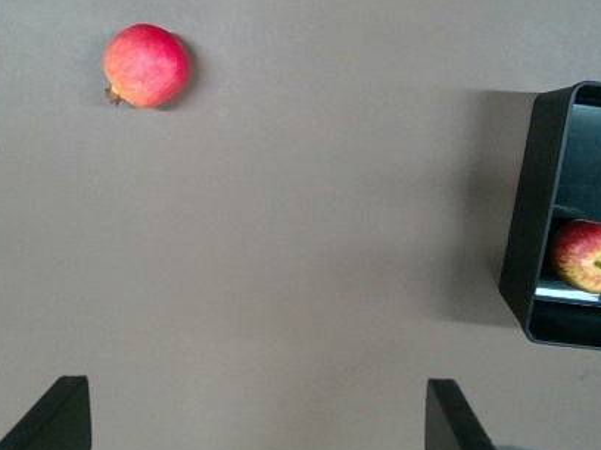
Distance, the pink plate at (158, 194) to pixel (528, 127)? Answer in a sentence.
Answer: I don't see a pink plate.
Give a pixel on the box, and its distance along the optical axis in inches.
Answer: (523, 246), 22.5 in
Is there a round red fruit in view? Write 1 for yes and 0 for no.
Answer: 1
